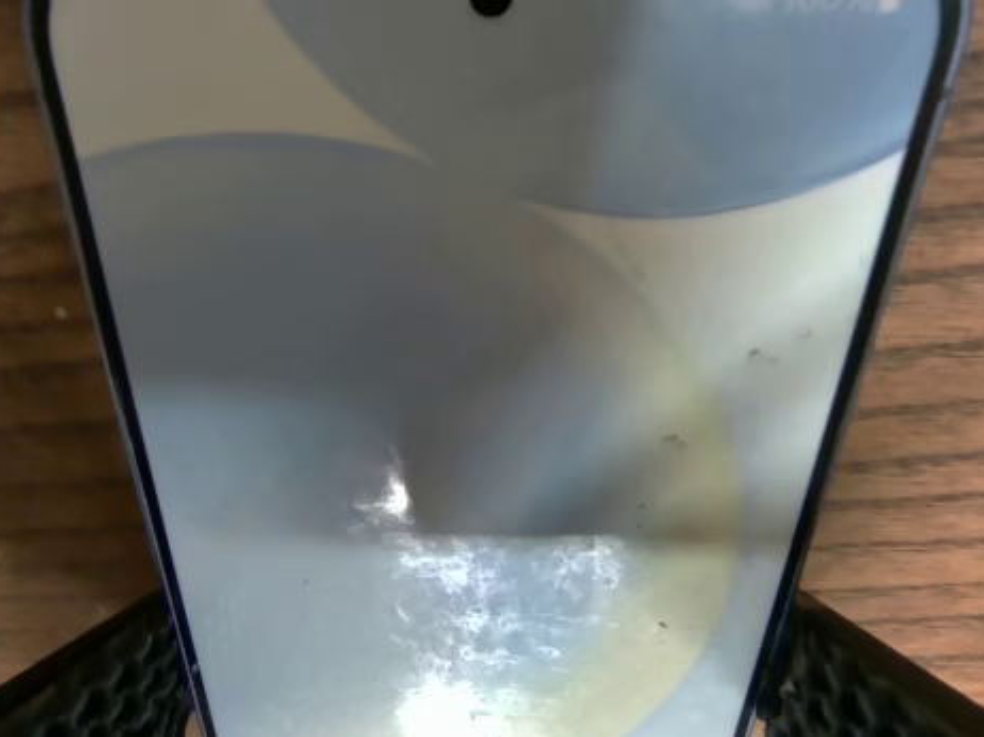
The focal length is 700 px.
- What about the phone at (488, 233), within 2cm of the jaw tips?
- No
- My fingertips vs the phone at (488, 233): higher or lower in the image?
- Lower
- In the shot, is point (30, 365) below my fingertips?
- No
